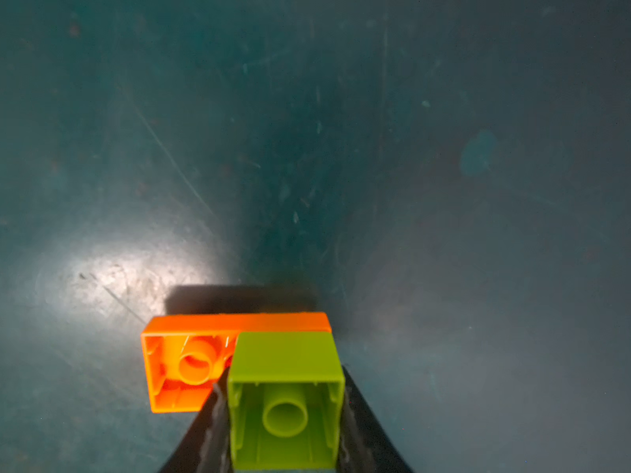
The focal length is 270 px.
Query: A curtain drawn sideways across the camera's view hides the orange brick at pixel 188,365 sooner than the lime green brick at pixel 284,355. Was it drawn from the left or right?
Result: left
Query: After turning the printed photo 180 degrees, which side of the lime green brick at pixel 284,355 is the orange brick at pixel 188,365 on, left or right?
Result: right
